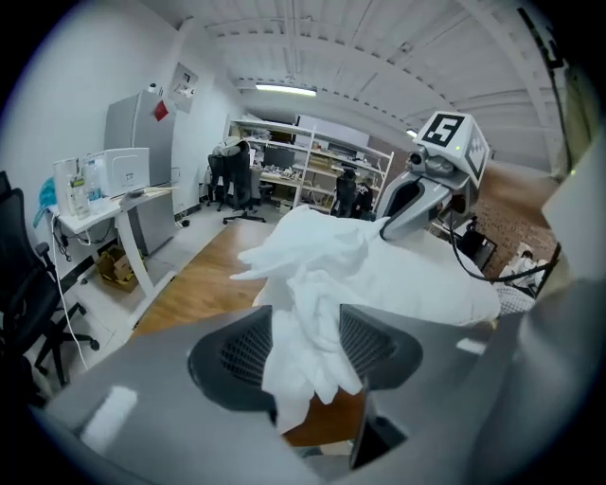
> depth of point (321, 160)
Answer in cm. Answer in JSON.
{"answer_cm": 248}
